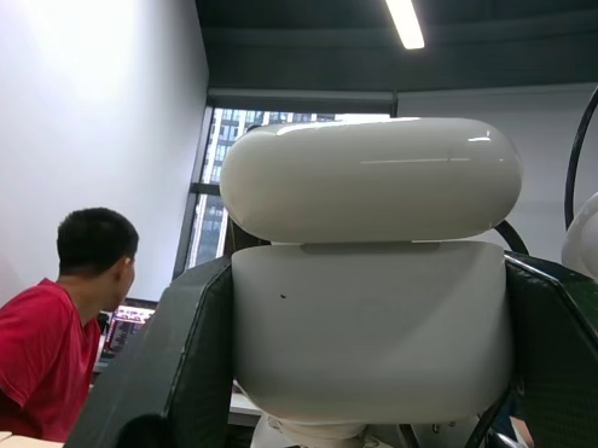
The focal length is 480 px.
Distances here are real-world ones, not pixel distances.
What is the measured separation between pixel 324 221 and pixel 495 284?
34 millimetres

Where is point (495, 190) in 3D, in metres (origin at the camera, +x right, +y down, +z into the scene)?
(0.033, -0.006, 0.079)

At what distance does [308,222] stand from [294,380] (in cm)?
2.8

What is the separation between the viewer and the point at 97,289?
1031mm

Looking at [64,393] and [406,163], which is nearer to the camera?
[406,163]

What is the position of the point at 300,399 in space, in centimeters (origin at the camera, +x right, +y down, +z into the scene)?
(0.0, 3.1, 8.3)

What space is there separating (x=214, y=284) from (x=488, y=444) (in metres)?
0.234

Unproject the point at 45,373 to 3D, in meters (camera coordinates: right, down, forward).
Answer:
(-0.487, 0.288, 0.910)

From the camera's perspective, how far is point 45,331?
91.1 cm

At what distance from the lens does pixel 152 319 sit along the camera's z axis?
74 mm

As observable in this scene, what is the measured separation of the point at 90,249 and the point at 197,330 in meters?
1.050

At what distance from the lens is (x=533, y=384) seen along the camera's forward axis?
8.0cm

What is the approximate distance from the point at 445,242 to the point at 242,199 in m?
0.037

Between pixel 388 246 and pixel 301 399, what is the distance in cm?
3.1

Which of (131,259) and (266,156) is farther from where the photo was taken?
(131,259)

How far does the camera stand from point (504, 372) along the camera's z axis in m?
0.083

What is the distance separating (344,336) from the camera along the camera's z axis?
8.2 cm

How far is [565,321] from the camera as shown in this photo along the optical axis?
2.73 inches

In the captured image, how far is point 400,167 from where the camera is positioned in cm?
7.8

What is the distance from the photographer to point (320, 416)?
0.273 feet

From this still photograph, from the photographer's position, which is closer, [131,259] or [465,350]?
[465,350]
